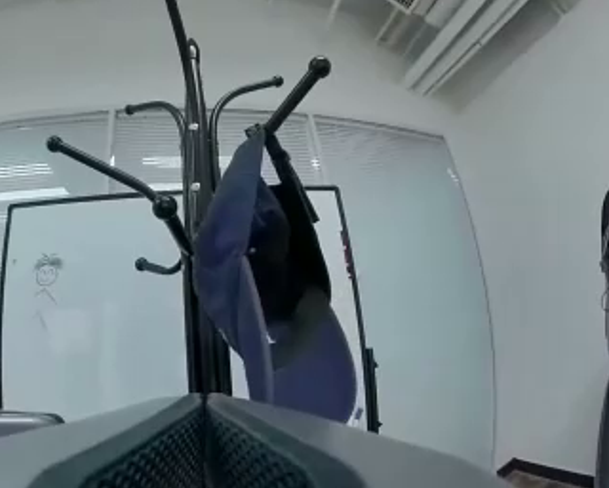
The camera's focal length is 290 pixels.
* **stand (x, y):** 198,201
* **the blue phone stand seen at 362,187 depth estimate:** not visible
